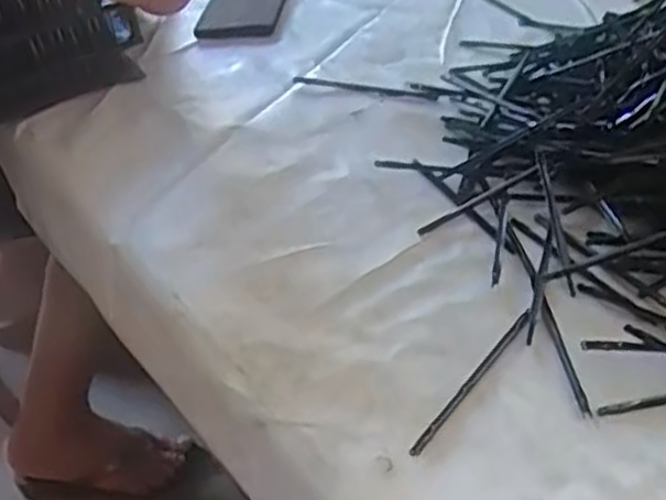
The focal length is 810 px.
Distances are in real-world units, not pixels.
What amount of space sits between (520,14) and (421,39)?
124mm

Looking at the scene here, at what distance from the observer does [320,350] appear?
516 millimetres

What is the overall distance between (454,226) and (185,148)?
247 mm

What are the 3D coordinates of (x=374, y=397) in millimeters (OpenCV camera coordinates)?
(25, 87, 482)

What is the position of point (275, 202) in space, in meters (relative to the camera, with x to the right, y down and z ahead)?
(-0.044, -0.037, 0.625)

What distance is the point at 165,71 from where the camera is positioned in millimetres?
780

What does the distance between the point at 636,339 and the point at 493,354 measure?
84mm

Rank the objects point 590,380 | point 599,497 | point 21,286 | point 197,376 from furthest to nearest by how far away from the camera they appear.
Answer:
1. point 21,286
2. point 197,376
3. point 590,380
4. point 599,497

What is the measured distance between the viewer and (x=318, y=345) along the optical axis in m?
0.520

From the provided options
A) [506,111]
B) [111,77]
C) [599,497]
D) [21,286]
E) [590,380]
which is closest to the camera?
[599,497]

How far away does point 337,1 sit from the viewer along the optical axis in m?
0.912

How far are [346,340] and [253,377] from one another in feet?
0.213

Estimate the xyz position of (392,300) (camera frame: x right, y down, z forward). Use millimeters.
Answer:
(40, 34, 545)

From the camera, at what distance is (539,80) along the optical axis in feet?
2.313

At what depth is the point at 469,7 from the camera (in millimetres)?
877

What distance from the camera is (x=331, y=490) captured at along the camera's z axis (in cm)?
43.7

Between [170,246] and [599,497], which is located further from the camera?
[170,246]

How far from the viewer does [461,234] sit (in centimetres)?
58.4

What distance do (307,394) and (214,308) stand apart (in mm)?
96

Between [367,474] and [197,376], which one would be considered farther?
[197,376]

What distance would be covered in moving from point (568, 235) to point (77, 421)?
29.26 inches

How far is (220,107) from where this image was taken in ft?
2.443

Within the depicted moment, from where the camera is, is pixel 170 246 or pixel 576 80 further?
pixel 576 80
